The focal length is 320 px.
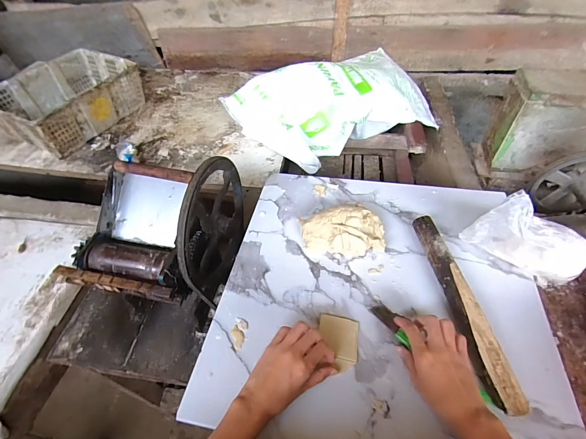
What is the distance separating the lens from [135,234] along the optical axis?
2.066 feet

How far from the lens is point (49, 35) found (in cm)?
151.9

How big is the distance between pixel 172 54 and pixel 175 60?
0.030 m

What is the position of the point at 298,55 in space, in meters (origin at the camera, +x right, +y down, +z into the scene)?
(0.027, -0.767, 1.488)

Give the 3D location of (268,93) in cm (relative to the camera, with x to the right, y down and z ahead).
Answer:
(-8.3, -42.9, 108.1)

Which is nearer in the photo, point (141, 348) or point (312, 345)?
point (312, 345)

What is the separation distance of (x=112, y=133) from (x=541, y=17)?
1798 millimetres

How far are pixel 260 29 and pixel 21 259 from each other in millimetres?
1251

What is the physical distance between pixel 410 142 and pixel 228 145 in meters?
0.625

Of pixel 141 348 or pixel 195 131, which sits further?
pixel 195 131

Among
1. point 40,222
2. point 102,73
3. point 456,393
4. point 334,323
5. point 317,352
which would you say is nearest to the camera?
point 456,393

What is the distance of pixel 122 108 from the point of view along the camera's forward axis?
126.6 cm

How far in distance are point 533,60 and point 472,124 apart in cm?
35.1

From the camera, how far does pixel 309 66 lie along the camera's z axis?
1076 millimetres

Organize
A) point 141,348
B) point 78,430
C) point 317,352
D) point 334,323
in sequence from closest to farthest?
point 317,352 → point 334,323 → point 141,348 → point 78,430

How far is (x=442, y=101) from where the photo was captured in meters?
1.256

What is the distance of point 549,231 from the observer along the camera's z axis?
480 mm

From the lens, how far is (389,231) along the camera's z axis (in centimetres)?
60.3

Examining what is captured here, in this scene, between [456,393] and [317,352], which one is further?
[317,352]

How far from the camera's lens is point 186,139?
3.900ft

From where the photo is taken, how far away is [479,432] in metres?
0.327

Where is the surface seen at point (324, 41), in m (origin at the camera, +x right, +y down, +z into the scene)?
(0.141, -0.810, 1.446)

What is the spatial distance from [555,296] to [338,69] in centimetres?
89.0
